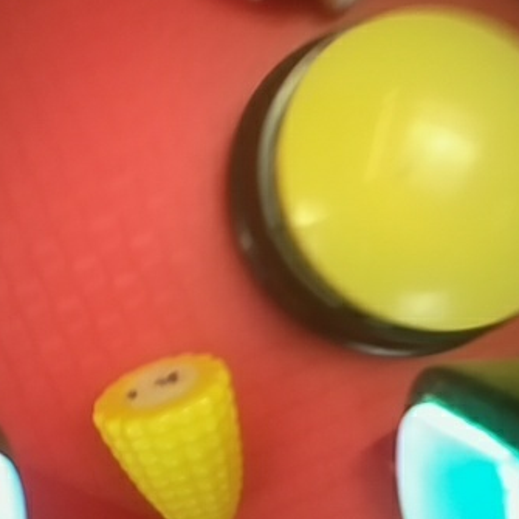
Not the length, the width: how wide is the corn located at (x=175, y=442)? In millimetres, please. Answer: ~28 mm
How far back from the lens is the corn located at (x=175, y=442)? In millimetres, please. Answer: ~107 mm
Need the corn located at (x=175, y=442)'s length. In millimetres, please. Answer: ~41 mm
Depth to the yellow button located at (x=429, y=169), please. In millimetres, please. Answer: ~105 mm
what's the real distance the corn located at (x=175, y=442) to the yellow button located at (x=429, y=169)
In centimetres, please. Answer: ~7.8 cm
